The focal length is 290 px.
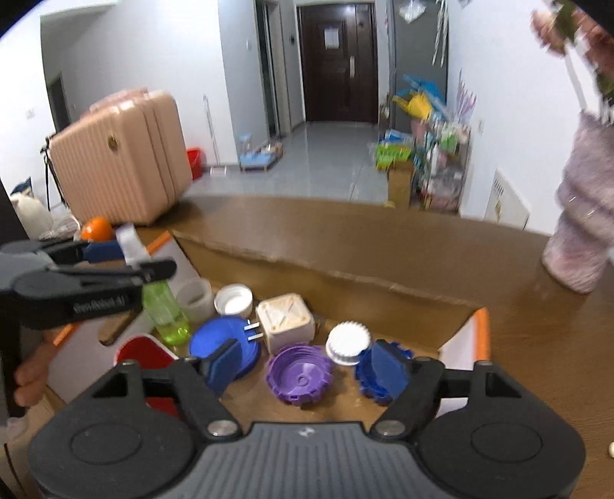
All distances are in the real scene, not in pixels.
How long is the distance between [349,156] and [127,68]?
2.705 m

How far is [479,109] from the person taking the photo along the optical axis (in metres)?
1.201

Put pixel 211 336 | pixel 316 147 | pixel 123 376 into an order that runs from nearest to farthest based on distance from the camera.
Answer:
pixel 123 376 < pixel 211 336 < pixel 316 147

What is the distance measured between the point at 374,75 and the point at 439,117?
2536 millimetres

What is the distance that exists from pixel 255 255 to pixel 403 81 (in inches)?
105.79

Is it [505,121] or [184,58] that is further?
[184,58]

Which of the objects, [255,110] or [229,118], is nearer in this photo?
[229,118]

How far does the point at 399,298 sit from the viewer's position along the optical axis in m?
0.221

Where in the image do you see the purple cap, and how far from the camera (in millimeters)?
[300,377], 214 millimeters

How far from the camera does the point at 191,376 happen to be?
7.8cm

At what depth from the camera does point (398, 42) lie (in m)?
1.811

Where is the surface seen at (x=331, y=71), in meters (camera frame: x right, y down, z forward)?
(0.352, -3.107, 3.502)

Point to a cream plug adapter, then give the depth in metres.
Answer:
(285,320), 0.240 metres

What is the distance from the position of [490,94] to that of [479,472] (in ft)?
5.434

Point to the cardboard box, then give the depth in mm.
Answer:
[374, 306], 238 mm

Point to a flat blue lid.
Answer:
[222,341]

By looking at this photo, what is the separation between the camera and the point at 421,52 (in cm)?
181.3

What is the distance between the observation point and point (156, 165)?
1.334 ft

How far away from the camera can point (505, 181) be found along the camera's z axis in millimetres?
925

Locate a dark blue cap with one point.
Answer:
(373, 377)

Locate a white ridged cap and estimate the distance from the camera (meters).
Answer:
[349,341], 0.240 meters

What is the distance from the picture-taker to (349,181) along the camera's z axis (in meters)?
2.326

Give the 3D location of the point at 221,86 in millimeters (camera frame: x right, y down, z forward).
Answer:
(-783, -1729, 2077)
